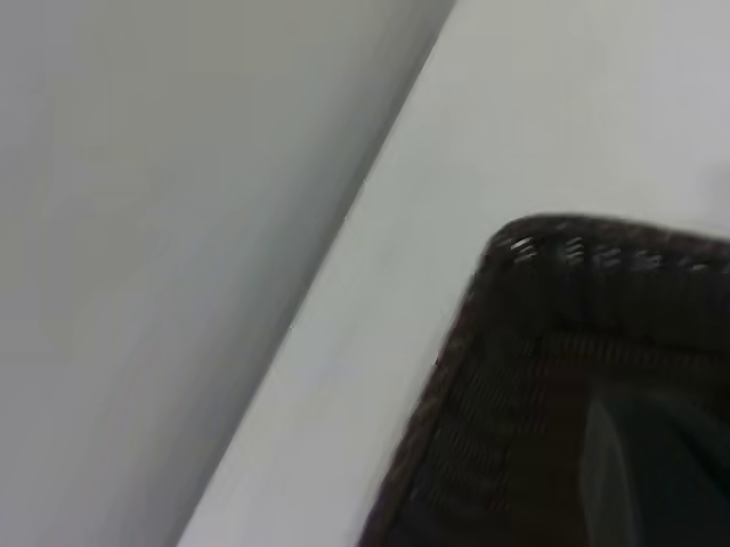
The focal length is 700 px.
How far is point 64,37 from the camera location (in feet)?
1.396

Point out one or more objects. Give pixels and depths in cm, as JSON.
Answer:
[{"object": "black basket", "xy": [549, 376], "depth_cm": 49.5}]

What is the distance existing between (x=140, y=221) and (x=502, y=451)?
0.994 feet

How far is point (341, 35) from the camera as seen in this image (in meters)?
0.659

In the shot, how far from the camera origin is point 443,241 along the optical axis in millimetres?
609

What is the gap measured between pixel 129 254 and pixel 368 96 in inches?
12.71

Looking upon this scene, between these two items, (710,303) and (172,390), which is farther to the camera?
(172,390)

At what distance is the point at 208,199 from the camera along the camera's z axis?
562mm

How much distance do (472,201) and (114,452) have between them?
1.172ft

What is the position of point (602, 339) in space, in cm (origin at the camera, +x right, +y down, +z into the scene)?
(16.1, 4.0, 49.1)

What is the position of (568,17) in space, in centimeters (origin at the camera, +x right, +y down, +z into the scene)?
(18.7, -25.3, 67.3)

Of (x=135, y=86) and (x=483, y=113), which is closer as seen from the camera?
(x=135, y=86)

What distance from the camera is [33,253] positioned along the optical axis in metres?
0.442

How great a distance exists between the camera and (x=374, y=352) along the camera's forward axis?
0.585m

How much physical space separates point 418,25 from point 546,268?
0.418 metres

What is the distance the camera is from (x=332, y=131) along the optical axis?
0.682m

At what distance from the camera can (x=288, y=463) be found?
0.563 m
